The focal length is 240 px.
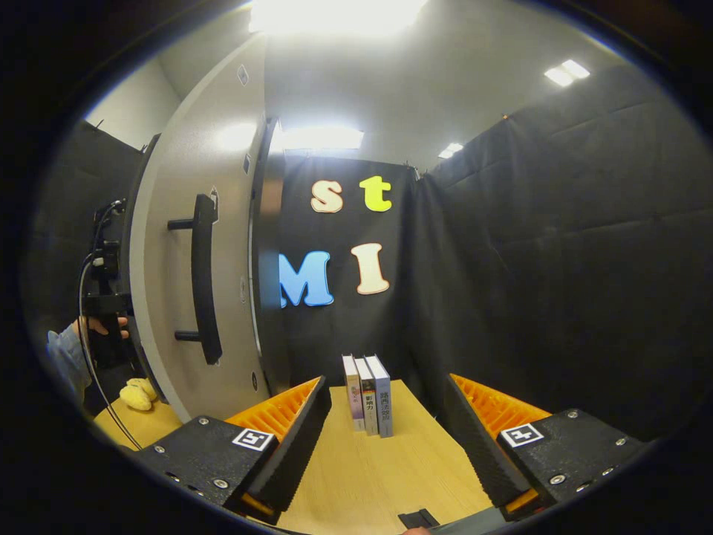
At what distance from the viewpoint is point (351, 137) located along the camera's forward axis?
7.767ft

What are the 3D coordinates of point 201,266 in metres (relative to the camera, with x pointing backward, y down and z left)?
(-0.152, -0.002, 0.119)

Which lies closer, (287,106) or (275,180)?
(275,180)

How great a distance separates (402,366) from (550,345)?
726mm

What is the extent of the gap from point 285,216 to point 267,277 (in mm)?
688

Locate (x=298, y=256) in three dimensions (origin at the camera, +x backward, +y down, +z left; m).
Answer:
(-1.109, -0.059, 0.279)

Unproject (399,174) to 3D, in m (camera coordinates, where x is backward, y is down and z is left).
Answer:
(-1.343, -0.656, -0.252)

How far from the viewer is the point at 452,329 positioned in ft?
2.94

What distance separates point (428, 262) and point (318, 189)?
0.73 meters

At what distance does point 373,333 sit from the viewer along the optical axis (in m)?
1.08

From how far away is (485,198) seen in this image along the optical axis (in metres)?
0.78

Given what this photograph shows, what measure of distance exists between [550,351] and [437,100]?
2.52 meters

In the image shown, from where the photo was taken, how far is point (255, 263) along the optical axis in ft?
1.45

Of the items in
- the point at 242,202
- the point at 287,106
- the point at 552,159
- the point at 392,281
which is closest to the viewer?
the point at 242,202

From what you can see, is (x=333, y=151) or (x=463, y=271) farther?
(x=333, y=151)

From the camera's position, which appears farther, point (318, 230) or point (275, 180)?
point (318, 230)

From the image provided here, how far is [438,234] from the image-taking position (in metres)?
1.07

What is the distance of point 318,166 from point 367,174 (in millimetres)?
296

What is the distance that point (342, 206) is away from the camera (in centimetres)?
121.6

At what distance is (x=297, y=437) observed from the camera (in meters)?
0.08

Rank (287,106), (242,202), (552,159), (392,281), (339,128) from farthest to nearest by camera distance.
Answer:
1. (339,128)
2. (287,106)
3. (392,281)
4. (552,159)
5. (242,202)

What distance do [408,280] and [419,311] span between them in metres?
0.19

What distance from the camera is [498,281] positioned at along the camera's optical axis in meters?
0.72
